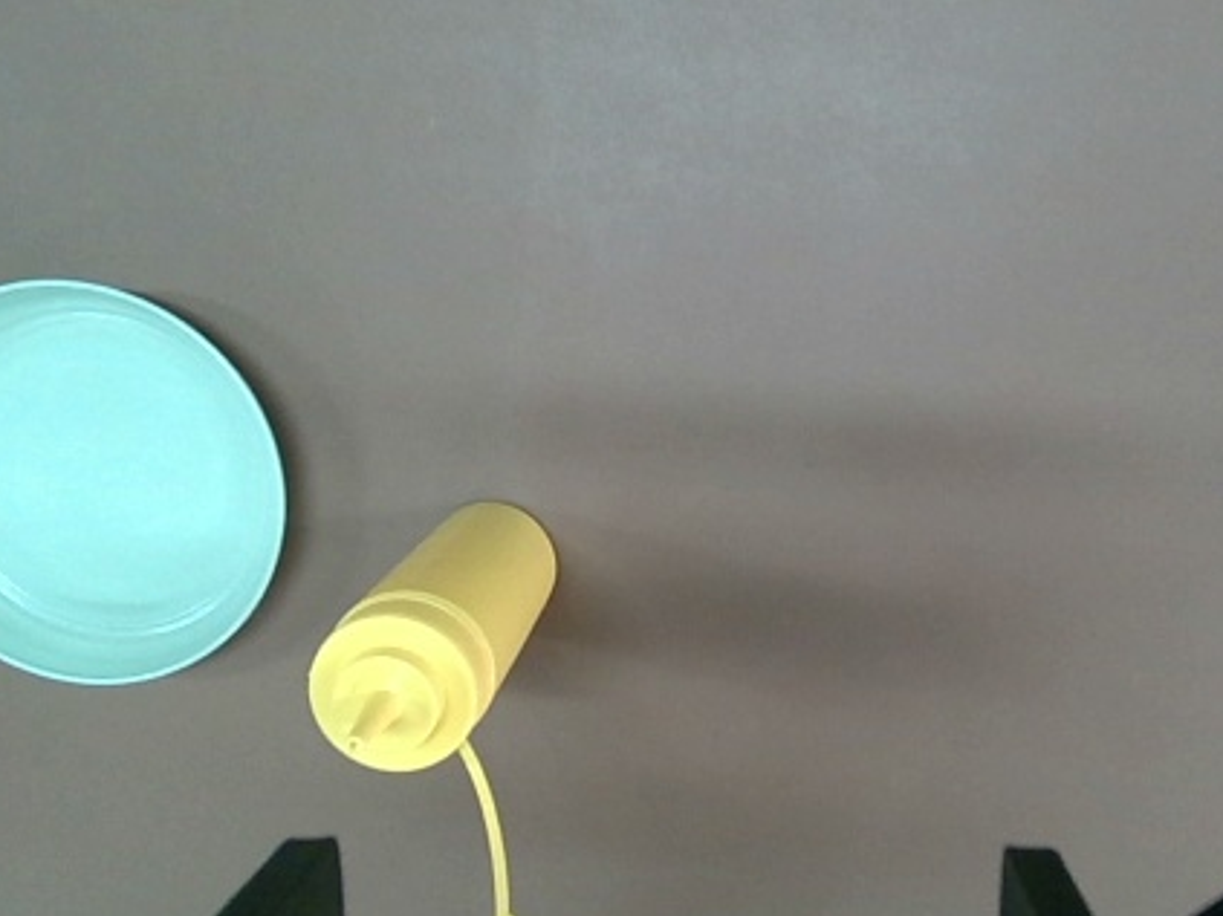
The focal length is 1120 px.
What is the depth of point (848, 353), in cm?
53.9
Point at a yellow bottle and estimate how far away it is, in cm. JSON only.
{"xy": [412, 668], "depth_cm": 39.2}
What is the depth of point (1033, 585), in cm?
56.2
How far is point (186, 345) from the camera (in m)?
0.53
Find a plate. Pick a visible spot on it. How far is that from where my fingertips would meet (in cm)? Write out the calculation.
Where the fingertips would meet: at (682, 871), depth ≈ 16.4 cm
Plate: at (76, 481), depth ≈ 55.1 cm
Ahead = object depth - fingertip depth = 55.1 - 16.4 = 38.7 cm
Right of the fingertips ≈ -32.6 cm
Down from the fingertips ≈ -5.1 cm
Straight-line distance = √(ahead² + right² + down²) = √(38.7² + (-32.6)² + (-5.1)²) = 50.9 cm
